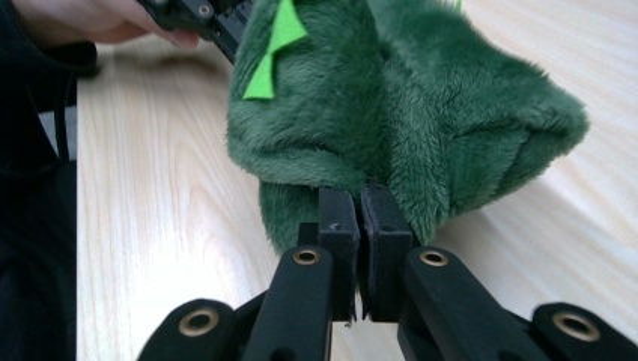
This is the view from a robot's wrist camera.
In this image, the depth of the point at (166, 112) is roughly 0.247 meters.
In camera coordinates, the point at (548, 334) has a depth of 0.051 meters.
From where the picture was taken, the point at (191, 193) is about 0.193 meters away.
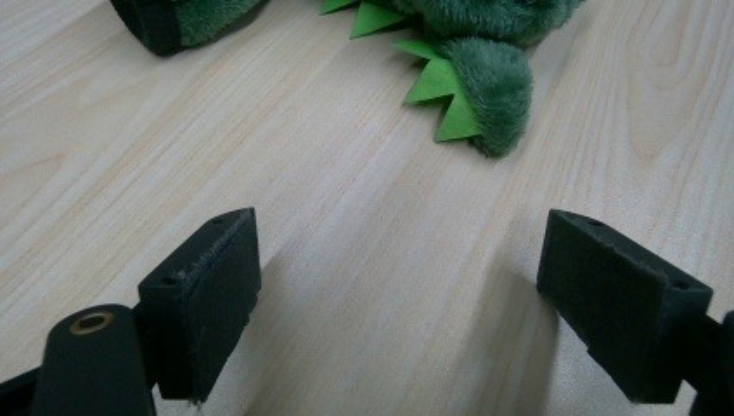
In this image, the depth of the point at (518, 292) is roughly 0.104 meters.
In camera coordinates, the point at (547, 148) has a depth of 0.127 meters.
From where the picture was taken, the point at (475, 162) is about 0.124 meters away.
